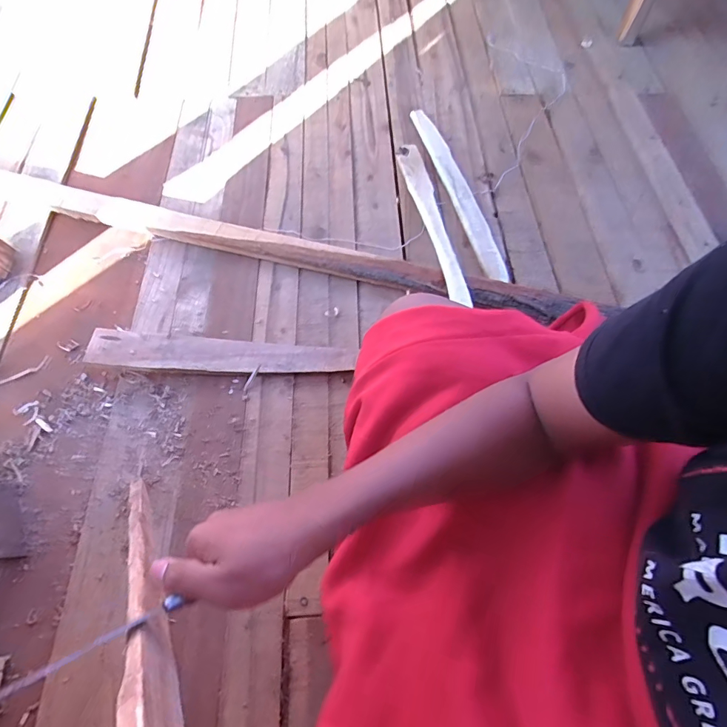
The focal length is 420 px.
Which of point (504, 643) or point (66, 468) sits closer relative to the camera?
point (504, 643)

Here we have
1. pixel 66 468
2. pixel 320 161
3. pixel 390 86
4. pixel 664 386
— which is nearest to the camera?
pixel 664 386

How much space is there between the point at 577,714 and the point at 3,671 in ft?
1.988

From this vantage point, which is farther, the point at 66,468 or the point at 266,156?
the point at 266,156

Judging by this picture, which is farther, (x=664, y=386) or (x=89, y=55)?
(x=89, y=55)

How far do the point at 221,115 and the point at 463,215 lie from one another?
23.67 inches

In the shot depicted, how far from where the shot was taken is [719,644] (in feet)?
0.772

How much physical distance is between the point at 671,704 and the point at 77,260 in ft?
3.123

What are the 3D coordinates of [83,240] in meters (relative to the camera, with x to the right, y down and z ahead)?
(-0.517, -0.227, 0.776)

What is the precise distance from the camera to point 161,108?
97.4 cm

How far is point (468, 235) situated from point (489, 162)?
26.7 centimetres

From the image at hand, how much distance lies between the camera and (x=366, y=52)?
1.024 meters

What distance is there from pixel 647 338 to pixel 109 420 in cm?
67.4

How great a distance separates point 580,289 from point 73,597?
895 millimetres

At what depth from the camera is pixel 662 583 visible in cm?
25.5

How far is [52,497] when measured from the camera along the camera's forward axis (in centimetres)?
57.6

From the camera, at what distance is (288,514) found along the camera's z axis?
1.069 feet

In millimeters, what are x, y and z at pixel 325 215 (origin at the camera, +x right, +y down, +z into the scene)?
(-73, -283, 801)

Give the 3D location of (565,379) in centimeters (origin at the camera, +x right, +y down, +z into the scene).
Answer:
(17.1, 1.3, 35.6)

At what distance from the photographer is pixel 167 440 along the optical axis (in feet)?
2.006

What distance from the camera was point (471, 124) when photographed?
3.030ft

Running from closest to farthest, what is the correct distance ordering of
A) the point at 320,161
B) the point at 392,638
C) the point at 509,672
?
the point at 509,672 < the point at 392,638 < the point at 320,161

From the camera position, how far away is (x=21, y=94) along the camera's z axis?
3.154ft
